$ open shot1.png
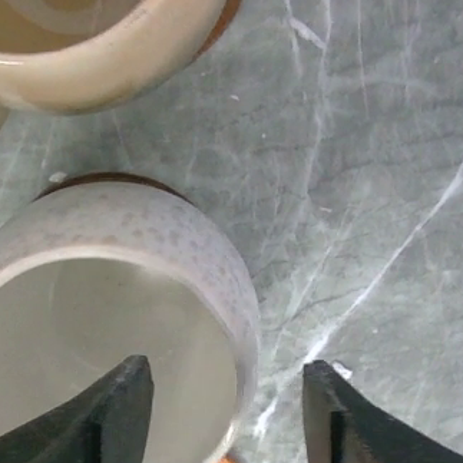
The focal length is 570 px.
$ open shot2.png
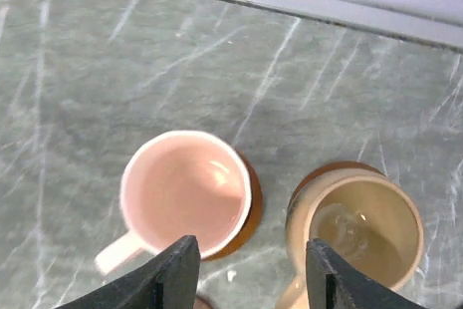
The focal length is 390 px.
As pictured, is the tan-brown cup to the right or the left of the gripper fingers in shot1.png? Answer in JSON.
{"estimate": "left"}
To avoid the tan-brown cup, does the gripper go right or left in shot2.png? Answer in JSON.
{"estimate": "left"}
